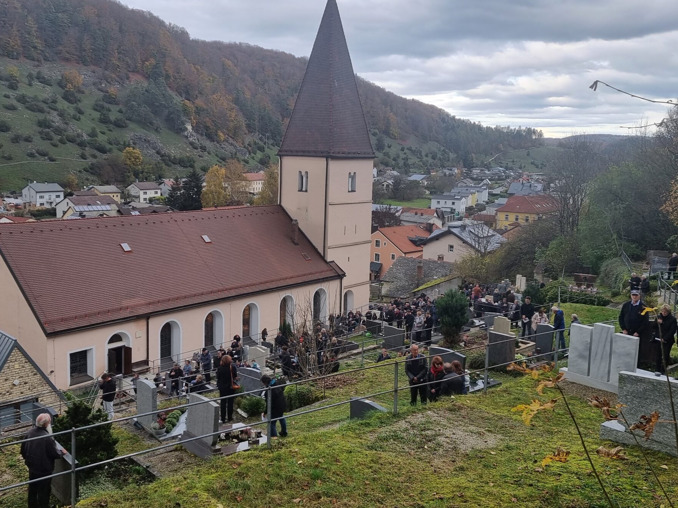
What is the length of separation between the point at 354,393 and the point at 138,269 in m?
15.3

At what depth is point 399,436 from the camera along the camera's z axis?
9.03 meters

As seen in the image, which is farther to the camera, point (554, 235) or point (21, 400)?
point (554, 235)

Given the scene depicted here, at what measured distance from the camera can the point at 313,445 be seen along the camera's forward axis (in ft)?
28.1

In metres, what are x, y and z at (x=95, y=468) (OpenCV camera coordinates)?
(-3.51, 3.08, 8.82)

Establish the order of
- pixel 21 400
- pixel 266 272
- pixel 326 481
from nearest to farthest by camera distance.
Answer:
pixel 326 481 → pixel 21 400 → pixel 266 272

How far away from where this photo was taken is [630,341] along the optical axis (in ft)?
35.7

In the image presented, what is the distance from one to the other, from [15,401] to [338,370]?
9719 millimetres

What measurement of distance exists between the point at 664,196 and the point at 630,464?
3362 centimetres

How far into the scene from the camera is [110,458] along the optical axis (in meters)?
8.43

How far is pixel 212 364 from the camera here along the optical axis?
2245 cm

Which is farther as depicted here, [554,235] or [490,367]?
[554,235]

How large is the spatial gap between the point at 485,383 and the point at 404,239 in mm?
54626

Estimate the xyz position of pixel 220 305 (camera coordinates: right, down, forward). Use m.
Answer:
(-5.44, 2.35, 27.96)

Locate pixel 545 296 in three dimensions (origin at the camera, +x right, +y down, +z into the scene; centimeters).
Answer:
(935, 194, 2804)

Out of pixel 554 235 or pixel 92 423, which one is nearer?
pixel 92 423

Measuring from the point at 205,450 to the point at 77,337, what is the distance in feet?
49.3

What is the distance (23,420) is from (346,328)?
14.2 metres

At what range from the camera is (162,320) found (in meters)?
25.5

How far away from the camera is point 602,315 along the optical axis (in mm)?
21542

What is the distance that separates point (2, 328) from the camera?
77.6 ft

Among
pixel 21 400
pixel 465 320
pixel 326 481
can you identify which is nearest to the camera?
pixel 326 481

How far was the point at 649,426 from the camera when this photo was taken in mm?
4571
